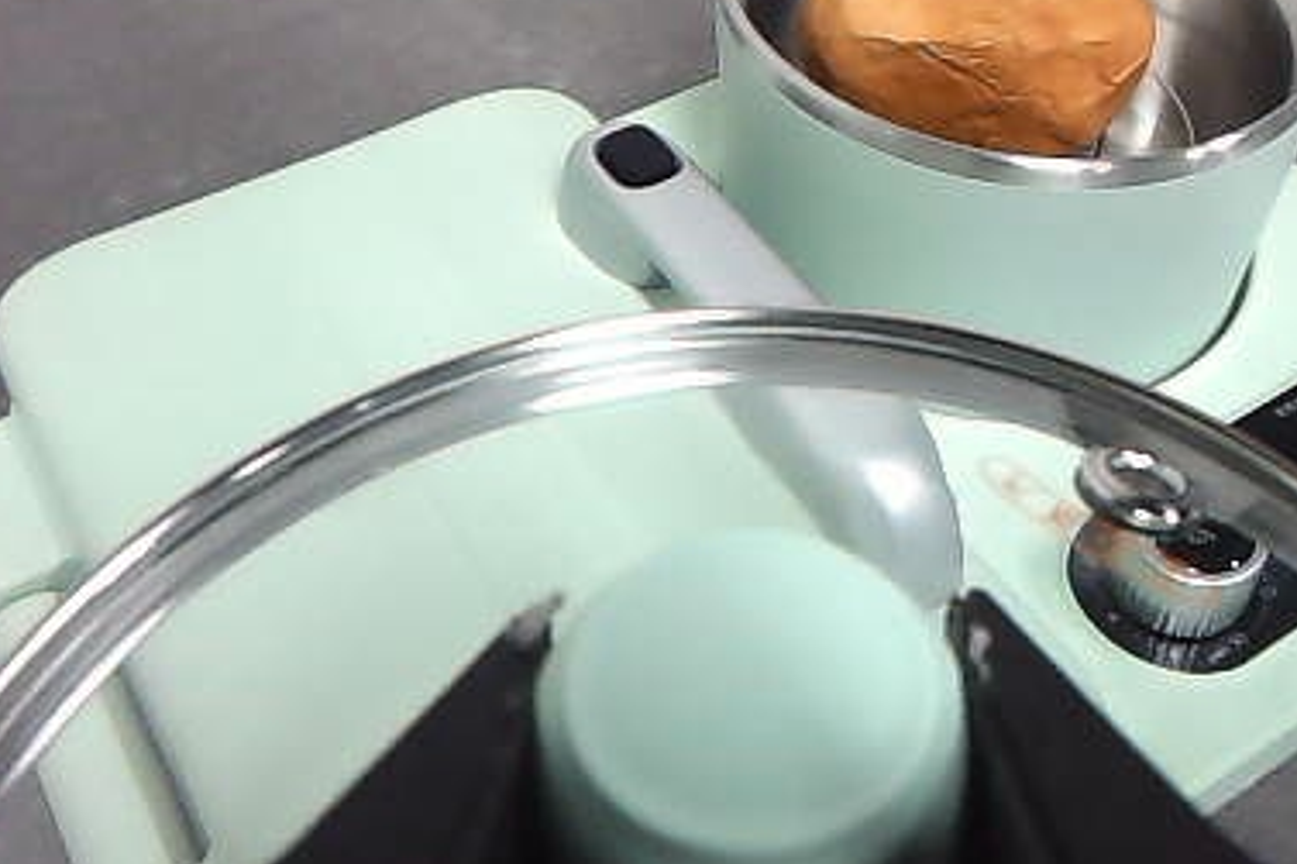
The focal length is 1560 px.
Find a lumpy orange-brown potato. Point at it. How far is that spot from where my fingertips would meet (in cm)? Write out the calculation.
Where the fingertips would meet: at (764, 655), depth ~ 12.3 cm
Lumpy orange-brown potato: at (975, 39), depth ~ 38.8 cm
Forward = object depth - fingertip depth = 38.8 - 12.3 = 26.5 cm
Right of the fingertips ~ 5.4 cm
Down from the fingertips ~ -8.9 cm
Total distance = sqrt(forward**2 + right**2 + down**2) = sqrt(26.5**2 + 5.4**2 + (-8.9)**2) = 28.5 cm
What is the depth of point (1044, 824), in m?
0.086
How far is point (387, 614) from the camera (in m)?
0.326
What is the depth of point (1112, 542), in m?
0.373
